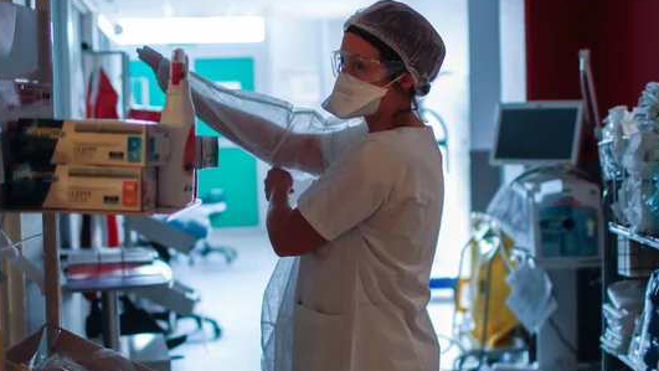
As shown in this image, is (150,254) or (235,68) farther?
(235,68)

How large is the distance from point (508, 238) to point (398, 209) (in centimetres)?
292

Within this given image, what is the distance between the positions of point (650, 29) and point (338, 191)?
2.70 m

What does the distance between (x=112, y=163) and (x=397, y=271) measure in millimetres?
714

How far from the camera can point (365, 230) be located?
1871 mm

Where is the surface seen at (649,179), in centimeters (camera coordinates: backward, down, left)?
(-262, -2, -96)

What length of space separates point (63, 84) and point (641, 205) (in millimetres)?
3165

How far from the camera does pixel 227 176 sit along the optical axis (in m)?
10.5

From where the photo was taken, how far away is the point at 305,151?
222 cm

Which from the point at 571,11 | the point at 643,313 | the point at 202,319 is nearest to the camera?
the point at 643,313

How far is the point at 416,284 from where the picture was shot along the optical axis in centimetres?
194

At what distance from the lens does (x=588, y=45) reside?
4494 millimetres

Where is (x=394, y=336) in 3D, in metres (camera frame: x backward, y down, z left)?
(-1.89, 0.33, -0.14)

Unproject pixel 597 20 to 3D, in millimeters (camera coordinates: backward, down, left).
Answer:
(-4478, -845, -1372)

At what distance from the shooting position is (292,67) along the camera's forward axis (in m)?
10.4

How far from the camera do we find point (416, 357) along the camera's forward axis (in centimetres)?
192

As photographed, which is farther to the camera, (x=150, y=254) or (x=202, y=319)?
(x=202, y=319)

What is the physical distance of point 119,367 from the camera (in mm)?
1812

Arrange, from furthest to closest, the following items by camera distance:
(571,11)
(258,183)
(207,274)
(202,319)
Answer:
(258,183) > (207,274) > (202,319) > (571,11)

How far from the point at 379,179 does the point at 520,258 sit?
2.48 m

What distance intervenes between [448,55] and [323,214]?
5983mm

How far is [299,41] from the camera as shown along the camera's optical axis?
10.5 metres

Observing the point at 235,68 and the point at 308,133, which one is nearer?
the point at 308,133
